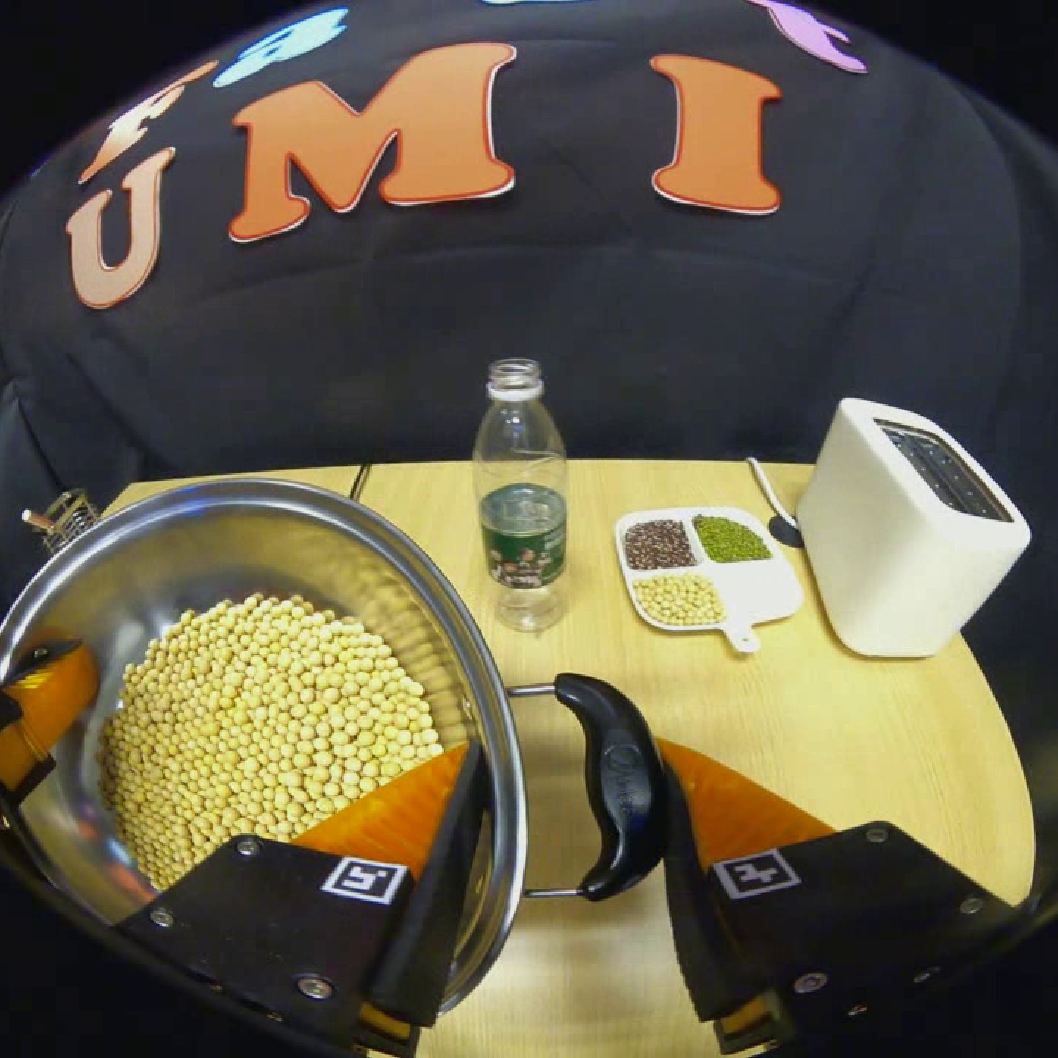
1. Do you know how wide the plastic bottle @ x=520, y=460 is?
2.2 inches
2. The plastic bottle @ x=520, y=460 from the white box-shaped appliance @ x=911, y=526, distance?
10.6 inches
3. In this picture, how far from the camera is the white box-shaped appliance @ x=911, y=526?
10.0 inches
4. Give the depth of the plastic bottle @ x=520, y=460 relative to the camera.
10.6 inches
